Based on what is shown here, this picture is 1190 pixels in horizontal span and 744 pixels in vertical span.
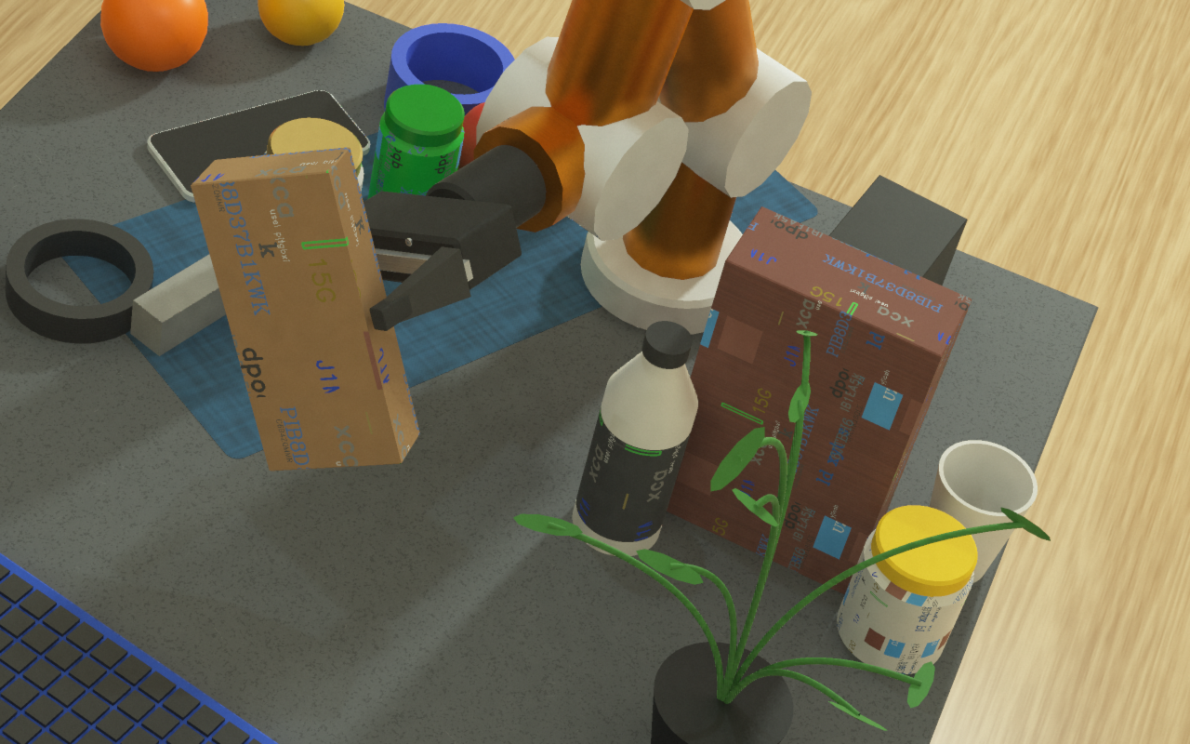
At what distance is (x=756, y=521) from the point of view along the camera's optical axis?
166.3 cm

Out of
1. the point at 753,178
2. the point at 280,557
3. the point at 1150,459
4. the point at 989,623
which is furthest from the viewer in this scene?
the point at 1150,459

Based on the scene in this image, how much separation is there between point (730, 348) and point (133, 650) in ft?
1.368

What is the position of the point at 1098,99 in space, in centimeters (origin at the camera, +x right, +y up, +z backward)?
(65.4, 35.3, -322.1)

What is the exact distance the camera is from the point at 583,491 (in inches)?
64.76

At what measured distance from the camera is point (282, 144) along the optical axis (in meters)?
1.668

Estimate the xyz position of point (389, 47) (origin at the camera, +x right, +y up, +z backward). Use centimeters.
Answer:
(-16.6, 26.1, -199.5)

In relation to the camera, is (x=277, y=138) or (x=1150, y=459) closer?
(x=277, y=138)

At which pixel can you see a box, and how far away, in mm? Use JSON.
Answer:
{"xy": [852, 399], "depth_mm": 1562}

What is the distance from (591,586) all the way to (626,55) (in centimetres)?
35.1

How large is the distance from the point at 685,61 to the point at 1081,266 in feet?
4.774

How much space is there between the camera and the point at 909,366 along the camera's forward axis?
1526mm

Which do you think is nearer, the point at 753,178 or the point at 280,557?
the point at 280,557

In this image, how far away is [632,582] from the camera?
5.395ft

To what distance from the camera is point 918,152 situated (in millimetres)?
3074

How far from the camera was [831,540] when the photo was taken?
164.5 cm

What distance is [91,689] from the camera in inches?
58.58

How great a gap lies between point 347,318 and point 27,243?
1.307ft
